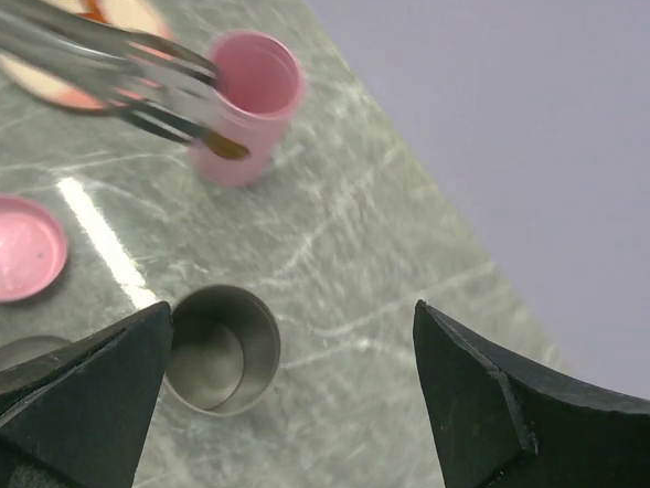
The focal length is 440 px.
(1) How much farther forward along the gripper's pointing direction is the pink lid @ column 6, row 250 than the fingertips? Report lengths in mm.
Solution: 207 millimetres
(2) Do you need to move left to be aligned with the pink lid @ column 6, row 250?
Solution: yes
